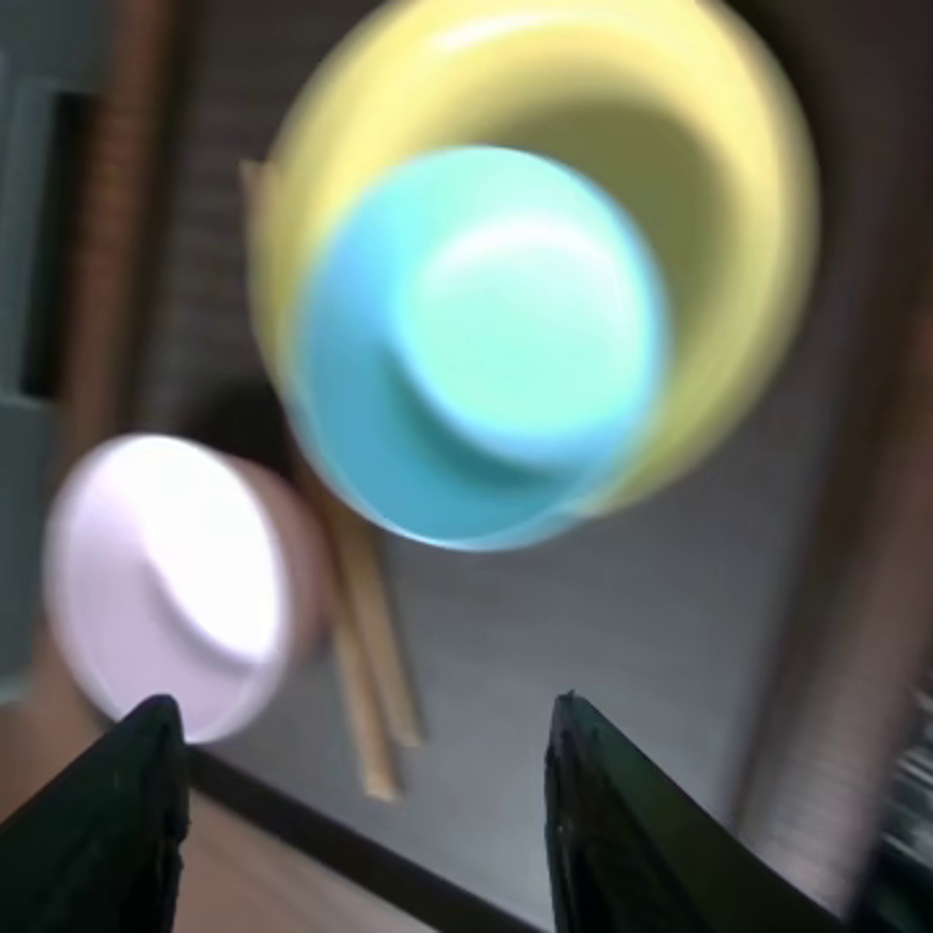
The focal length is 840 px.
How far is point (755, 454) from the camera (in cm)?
25.5
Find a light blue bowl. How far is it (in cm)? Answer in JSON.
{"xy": [480, 333], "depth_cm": 29.5}
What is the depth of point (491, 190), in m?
0.27
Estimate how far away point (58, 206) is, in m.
0.41
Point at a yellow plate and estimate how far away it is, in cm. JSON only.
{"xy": [625, 86], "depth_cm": 27.0}
